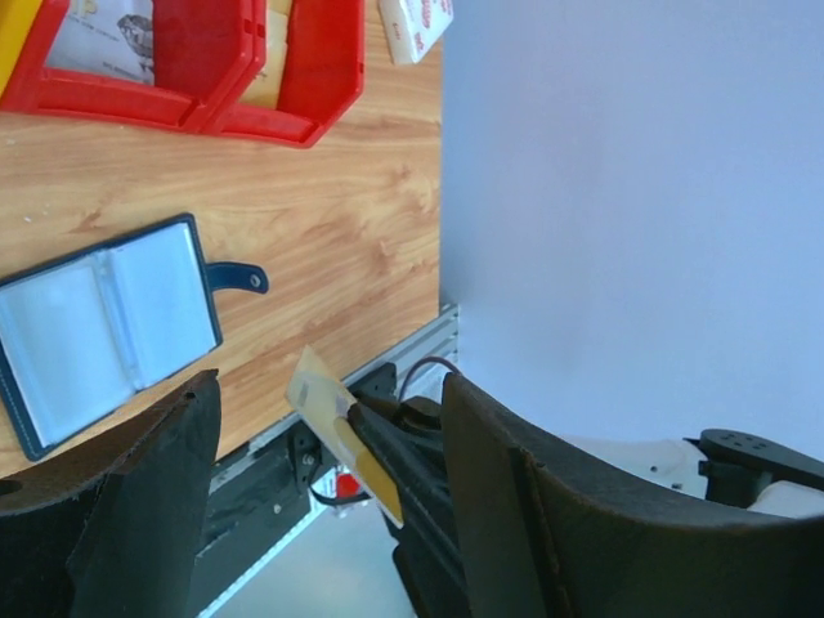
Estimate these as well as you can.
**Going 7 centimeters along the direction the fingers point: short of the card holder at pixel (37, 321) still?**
yes

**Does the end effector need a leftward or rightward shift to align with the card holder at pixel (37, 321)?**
Should be left.

